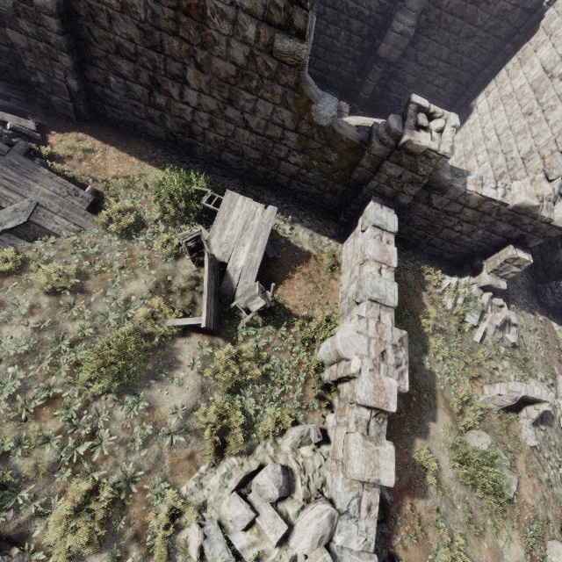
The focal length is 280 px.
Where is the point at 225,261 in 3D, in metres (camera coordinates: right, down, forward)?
(-1.40, -0.49, 7.03)

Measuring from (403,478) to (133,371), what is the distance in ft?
20.0

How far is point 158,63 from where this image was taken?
672 centimetres

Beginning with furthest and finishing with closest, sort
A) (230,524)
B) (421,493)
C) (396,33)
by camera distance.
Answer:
(396,33) > (421,493) > (230,524)

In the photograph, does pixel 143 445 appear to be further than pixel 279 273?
No

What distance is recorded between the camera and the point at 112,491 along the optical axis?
4.47m

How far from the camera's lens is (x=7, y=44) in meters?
7.09

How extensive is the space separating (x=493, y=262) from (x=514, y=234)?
1057mm

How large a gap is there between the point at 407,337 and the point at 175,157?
8.21 meters

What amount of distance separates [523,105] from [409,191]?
272 inches

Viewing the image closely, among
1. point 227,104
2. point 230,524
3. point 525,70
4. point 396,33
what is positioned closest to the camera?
point 230,524

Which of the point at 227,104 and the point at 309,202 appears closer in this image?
the point at 227,104

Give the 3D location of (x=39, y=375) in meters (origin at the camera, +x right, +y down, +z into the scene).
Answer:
(-4.23, 1.65, 4.91)

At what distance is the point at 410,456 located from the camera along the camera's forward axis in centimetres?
639

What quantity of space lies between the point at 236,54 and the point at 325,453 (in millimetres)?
8702

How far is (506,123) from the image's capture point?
1073 cm

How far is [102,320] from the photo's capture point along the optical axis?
5.67 m

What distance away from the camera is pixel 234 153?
8.41m

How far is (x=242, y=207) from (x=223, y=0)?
4.02m

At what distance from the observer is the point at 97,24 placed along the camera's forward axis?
6.29 meters

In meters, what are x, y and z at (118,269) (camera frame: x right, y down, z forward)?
(-3.64, -0.26, 6.28)

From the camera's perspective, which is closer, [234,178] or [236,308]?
[236,308]

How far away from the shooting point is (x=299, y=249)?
8398 mm
